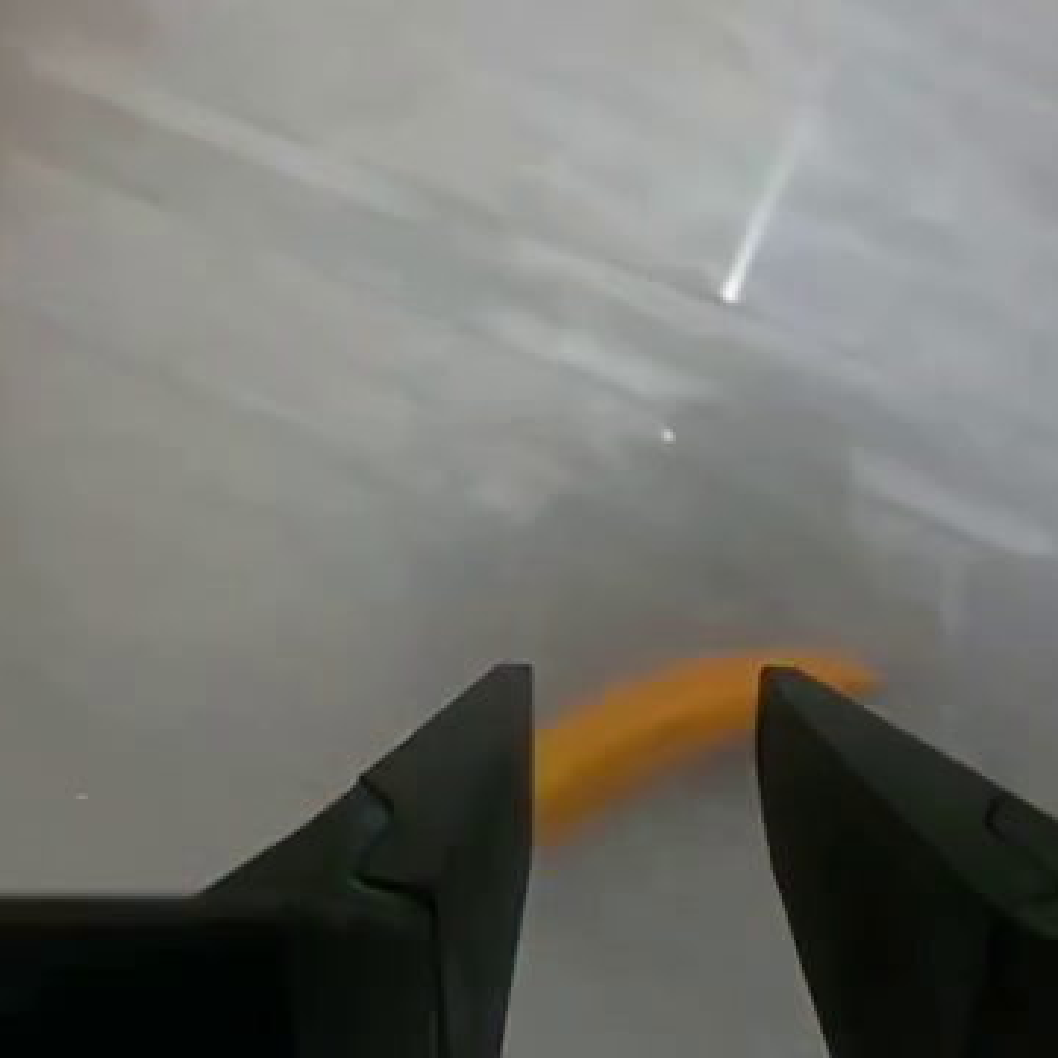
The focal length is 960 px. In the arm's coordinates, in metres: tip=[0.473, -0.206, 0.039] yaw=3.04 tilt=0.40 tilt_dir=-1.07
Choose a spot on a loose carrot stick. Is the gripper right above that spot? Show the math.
Loose carrot stick: pixel (645, 730)
Going straight down, the gripper lands at: (685, 649)
Gap right in the image ≈ -0.005 m
Gap up in the image ≈ -0.011 m
Image right, in the arm's axes = (cos(yaw), sin(yaw)) = (cos(3.04), sin(3.04)) = (-0.995, 0.101)
Image up, in the arm's axes = (-sin(yaw), cos(yaw)) = (-0.101, -0.995)
Move = gap right · image right + gap up · image up = -0.005 · (-0.995, 0.101) + (-0.011) · (-0.101, -0.995) = (0.006, 0.010) m
New position = tip + move = (0.473, -0.206) + (0.006, 0.010) = (0.479, -0.196) m
Distance to move = √(0.006² + 0.010²) = 0.012 m
Lined up (within 0.02 m)? 0.012 < 0.02, so yes
